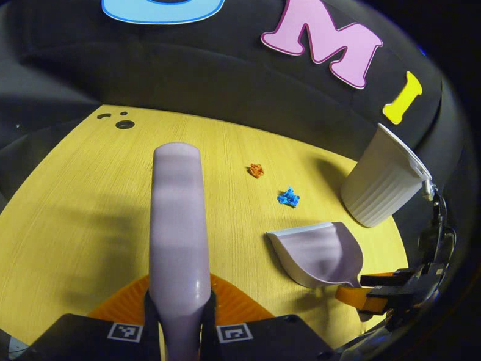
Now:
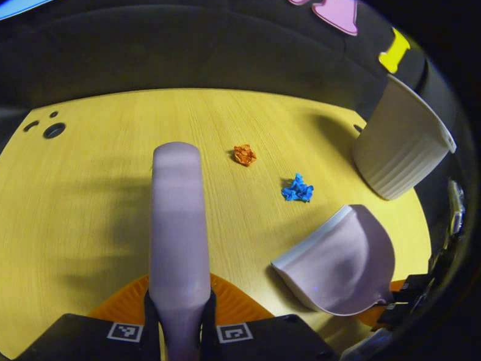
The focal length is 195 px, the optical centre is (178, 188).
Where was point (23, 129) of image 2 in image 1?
[97, 116]
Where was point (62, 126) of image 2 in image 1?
[131, 123]
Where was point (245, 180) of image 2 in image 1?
[254, 185]
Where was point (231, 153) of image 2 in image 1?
[248, 167]
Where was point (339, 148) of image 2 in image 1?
[330, 184]
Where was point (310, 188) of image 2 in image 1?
[297, 197]
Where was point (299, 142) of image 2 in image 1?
[298, 172]
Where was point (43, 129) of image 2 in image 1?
[115, 121]
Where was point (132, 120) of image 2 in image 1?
[185, 133]
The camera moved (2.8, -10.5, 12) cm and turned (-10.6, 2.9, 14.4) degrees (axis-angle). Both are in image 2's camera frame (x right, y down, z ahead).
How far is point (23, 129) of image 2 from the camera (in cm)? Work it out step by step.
In image 1: (97, 116)
Lens distortion: too large to triangulate
Depth by eye ≈ 34.3 cm
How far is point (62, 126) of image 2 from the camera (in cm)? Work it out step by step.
In image 1: (131, 123)
Lens distortion: too large to triangulate
Depth by eye ≈ 33.8 cm
